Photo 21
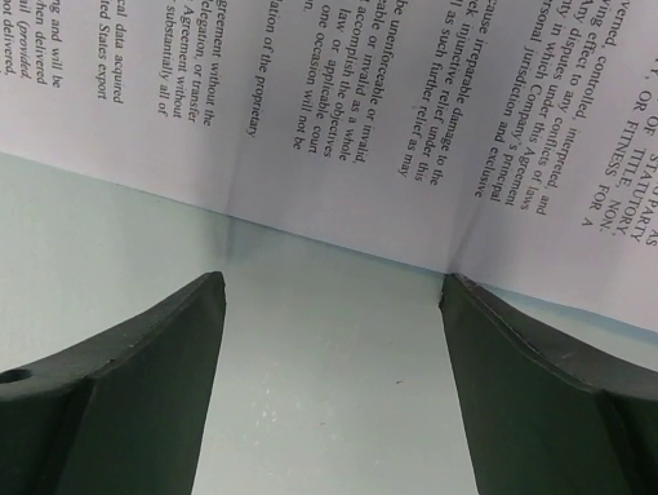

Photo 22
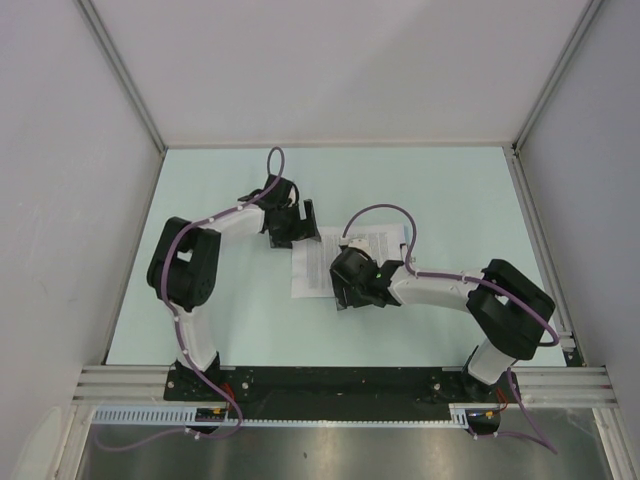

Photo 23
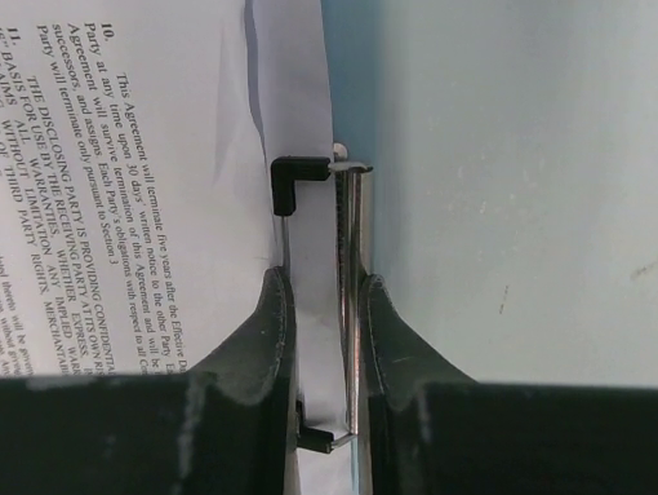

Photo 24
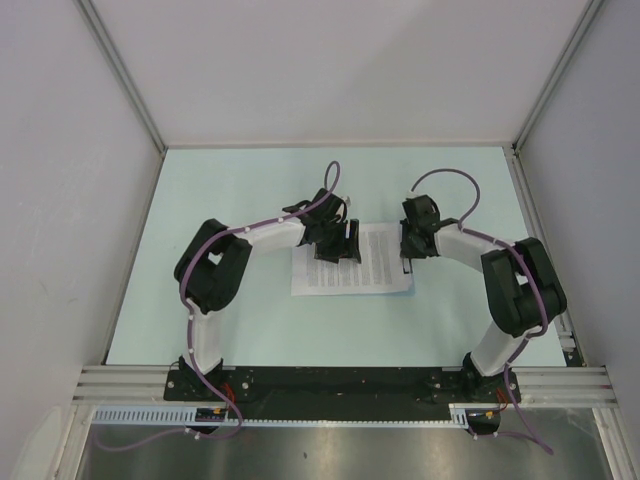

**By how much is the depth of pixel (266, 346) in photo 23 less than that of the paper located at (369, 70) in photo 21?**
30 millimeters.

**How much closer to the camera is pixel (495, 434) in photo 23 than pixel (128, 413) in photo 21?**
52 millimeters.

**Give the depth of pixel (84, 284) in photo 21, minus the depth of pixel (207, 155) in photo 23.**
34 millimeters.

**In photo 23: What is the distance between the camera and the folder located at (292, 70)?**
118 millimeters.

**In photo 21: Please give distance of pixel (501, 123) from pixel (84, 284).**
134 millimeters.

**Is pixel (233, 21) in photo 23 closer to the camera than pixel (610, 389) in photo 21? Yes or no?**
No.

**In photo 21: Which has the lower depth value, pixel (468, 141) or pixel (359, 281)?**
Pixel (468, 141).

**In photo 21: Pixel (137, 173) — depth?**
143 millimeters.

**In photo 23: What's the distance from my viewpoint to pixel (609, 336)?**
141 millimeters.

